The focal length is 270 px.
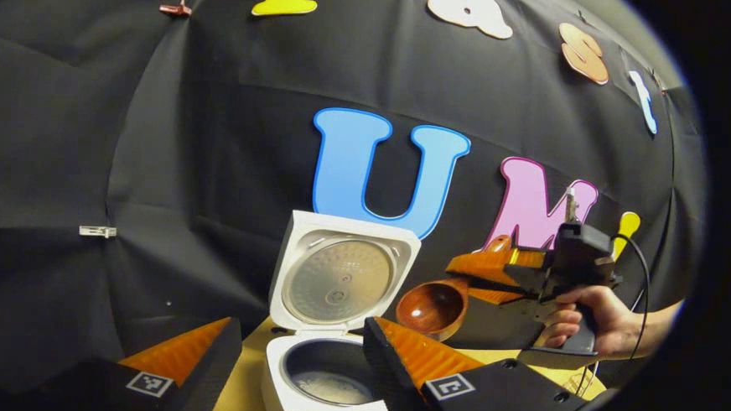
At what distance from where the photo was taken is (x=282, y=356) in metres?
0.355

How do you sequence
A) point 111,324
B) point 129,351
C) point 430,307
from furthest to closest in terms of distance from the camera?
point 129,351 > point 111,324 > point 430,307

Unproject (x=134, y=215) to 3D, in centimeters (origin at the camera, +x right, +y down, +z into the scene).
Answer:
(-57.2, 3.5, 48.8)

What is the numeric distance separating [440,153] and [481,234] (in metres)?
0.236

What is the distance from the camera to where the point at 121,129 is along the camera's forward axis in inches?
16.05

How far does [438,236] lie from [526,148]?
1.047 ft

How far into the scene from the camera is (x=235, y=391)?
1.181 ft

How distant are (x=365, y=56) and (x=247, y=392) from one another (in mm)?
851

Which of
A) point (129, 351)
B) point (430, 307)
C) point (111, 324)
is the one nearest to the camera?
point (430, 307)

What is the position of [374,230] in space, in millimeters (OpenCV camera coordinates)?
(15, 45, 430)

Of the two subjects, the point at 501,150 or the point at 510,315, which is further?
the point at 510,315

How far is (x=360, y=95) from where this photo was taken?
53.4 cm

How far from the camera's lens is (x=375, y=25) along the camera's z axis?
1.668 feet

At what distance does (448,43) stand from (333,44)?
0.279 m

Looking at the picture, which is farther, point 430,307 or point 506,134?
point 506,134

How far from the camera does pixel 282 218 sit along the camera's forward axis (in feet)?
1.982

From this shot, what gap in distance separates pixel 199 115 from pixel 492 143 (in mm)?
707

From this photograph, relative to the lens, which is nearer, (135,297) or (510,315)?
(135,297)

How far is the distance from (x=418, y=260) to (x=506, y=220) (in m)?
0.241

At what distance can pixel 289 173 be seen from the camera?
1.889 ft

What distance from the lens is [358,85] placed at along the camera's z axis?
1.744 ft

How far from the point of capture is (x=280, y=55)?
0.517 m

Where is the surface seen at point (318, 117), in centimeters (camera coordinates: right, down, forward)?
(-9.3, -21.5, 53.8)
